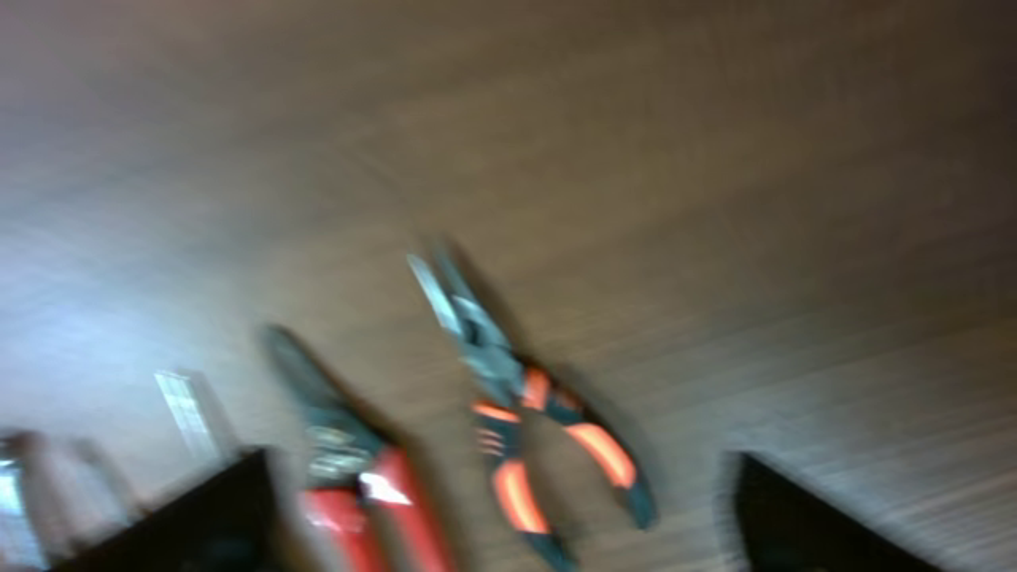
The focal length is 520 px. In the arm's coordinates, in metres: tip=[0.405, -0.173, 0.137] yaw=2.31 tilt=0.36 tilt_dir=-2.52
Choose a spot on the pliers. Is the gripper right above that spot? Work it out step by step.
Pliers: pixel (517, 383)
Spot straight below the gripper: (491, 341)
Gap right in the picture ≈ 0.012 m
Gap up in the picture ≈ -0.019 m
Picture right, in the arm's axes = (cos(yaw), sin(yaw)) = (cos(2.31), sin(2.31)) = (-0.674, 0.739)
Picture up, in the arm's axes = (-sin(yaw), cos(yaw)) = (-0.739, -0.674)
Move = gap right × picture right + gap up × picture up = 0.012 × (-0.674, 0.739) + (-0.019) × (-0.739, -0.674) = (0.006, 0.022) m
Goal = tip + move = (0.405, -0.173) + (0.006, 0.022) = (0.411, -0.151) m
Length of the move = √(0.006² + 0.022²) = 0.023 m
Lined up (within 0.02 m)? 0.023 ≥ 0.02, so no
